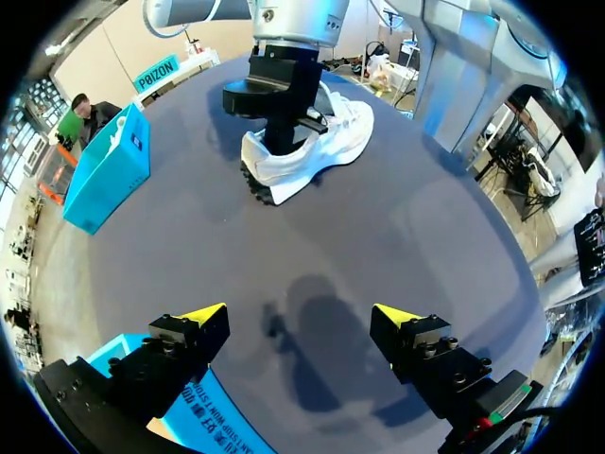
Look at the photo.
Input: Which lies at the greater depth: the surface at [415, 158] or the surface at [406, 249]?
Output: the surface at [415, 158]
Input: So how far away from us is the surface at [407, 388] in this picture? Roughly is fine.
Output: 8 inches
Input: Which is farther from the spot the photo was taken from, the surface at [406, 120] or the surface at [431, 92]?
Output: the surface at [431, 92]
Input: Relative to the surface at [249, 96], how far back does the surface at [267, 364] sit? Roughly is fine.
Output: 3 inches
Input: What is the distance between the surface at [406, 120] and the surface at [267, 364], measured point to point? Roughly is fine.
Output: 23 inches
